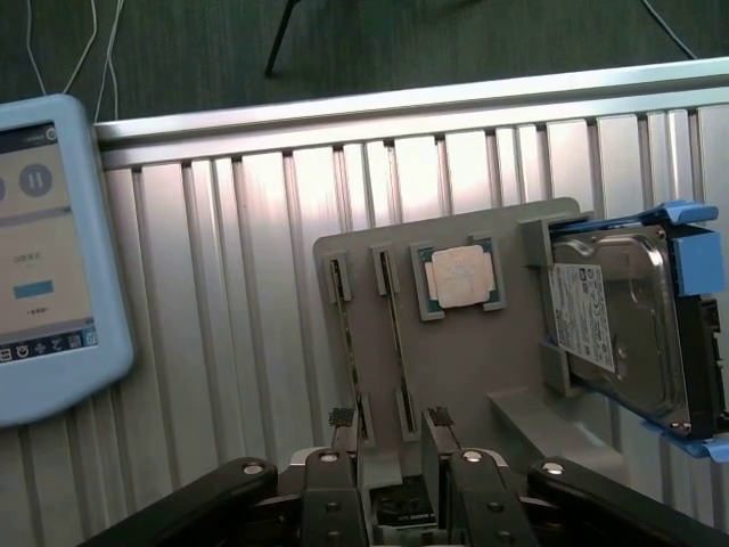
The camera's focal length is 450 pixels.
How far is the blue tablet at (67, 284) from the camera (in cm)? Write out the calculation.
Real size ≈ 22.6 cm
Edges: (67, 95), (67, 407)
Size in the image = 407 - 95 = 312 px
Depth = focal length * real size / size in the image = 450 * 22.6 / 312 = 32.6 cm
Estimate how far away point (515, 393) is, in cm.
34.6
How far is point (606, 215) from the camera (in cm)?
35.0
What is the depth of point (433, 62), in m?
1.159
